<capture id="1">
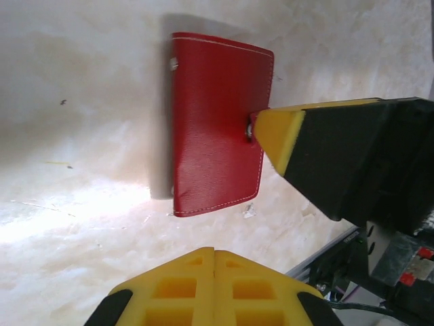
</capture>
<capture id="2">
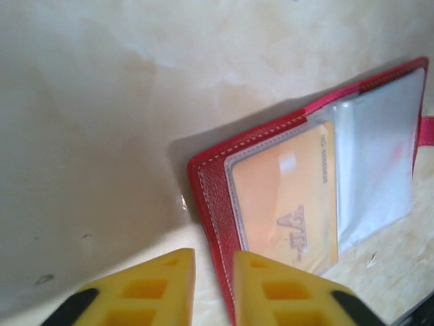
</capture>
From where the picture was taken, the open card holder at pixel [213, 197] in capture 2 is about 99 mm away.
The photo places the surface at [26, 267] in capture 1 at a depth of 134 mm.
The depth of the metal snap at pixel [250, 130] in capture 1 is 175 mm.
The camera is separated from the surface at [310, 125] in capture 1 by 125 mm.
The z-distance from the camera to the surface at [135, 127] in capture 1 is 152 mm.
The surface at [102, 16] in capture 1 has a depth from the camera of 128 mm.
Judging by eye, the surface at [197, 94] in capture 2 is 94 mm from the camera.
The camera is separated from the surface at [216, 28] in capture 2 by 90 mm.
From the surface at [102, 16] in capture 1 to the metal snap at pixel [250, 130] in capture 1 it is 104 mm.
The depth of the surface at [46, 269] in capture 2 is 84 mm.
